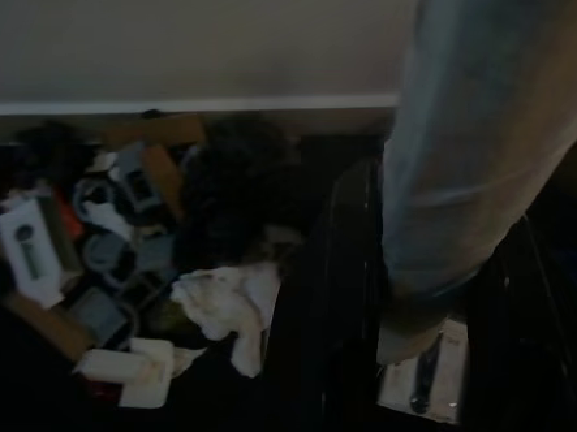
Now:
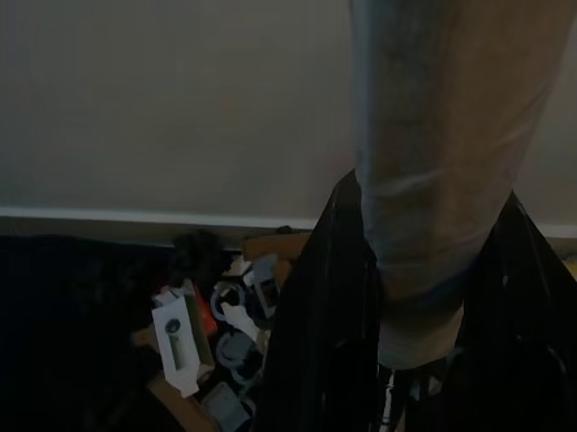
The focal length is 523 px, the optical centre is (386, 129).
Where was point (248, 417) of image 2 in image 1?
[126, 320]
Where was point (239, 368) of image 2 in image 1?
[112, 271]
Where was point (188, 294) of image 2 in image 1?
[42, 196]
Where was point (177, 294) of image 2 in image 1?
[28, 197]
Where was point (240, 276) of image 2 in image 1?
[105, 171]
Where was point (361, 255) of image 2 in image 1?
on the gripper
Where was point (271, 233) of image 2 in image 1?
[136, 118]
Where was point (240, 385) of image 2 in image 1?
[114, 289]
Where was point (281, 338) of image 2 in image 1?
on the gripper
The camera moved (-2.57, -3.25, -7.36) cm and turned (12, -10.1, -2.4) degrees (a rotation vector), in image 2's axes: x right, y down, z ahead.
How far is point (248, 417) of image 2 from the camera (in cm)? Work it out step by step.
Match in image 1: (126, 320)
Lens distortion: small
Without the rotation = (126, 320) rotated by (-12, 10.1, 2.4) degrees = (203, 427)
Parallax in x = 203 - 248 = -45 px
Pixels from centre = 203 - 386 = -183 px
Depth = (focal length × move right - pixels from centre × move ahead) / parallax = (523 × (-2.57) - (-183) × (-7.36)) / (-45) = (-1344.11 - 1346.88) / (-45) = -2690.99 / (-45) = 59.8 cm
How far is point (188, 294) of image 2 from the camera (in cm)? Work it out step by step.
Match in image 1: (42, 196)
Lens distortion: too large to triangulate
Depth by eye ≈ 67.3 cm
